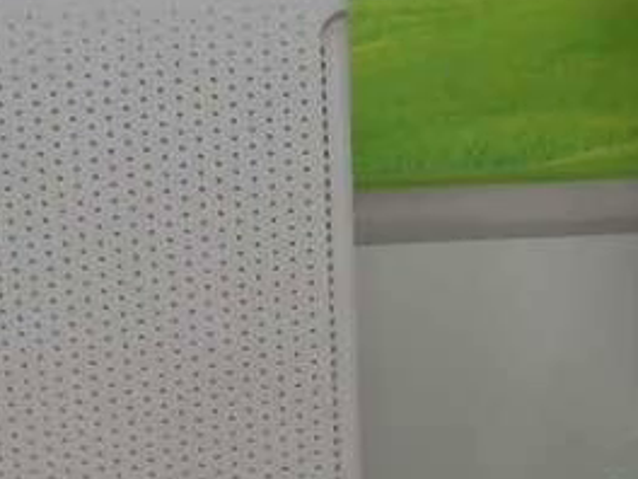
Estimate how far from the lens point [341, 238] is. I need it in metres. 0.92 m
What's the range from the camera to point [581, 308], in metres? 1.49 m
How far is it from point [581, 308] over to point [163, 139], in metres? 0.82 m
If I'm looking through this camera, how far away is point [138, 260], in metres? 0.94 m
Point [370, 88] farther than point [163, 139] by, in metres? 0.52 m
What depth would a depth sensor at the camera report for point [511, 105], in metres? 1.44 m
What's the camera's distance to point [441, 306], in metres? 1.49 m
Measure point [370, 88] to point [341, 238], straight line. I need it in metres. 0.57 m
